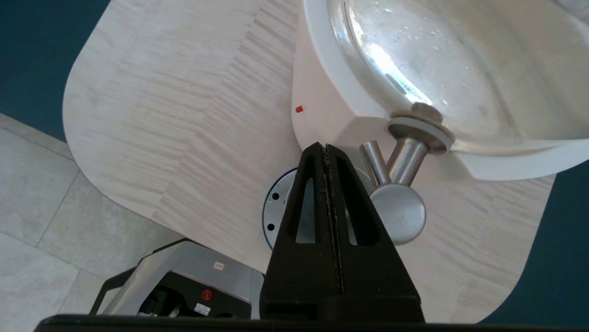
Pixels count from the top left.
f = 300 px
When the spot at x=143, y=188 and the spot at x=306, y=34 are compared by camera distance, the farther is the spot at x=143, y=188.
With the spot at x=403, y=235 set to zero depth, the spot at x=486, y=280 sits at twenty-seven centimetres.
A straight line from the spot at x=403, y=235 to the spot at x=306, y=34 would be eleven centimetres long.
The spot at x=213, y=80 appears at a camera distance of forty centimetres.
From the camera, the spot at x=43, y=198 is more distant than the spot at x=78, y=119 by seventy-five centimetres.
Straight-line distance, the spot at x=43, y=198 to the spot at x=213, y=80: one hundred sixteen centimetres.
